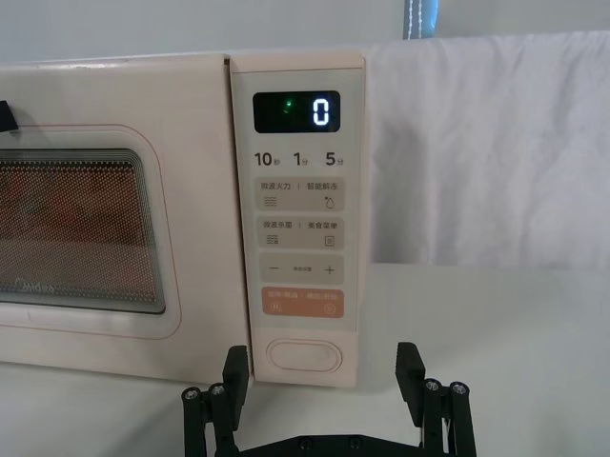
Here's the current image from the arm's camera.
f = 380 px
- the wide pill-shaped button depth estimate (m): 0.283
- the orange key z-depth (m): 0.267
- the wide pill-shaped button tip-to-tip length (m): 0.056
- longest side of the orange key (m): 0.059
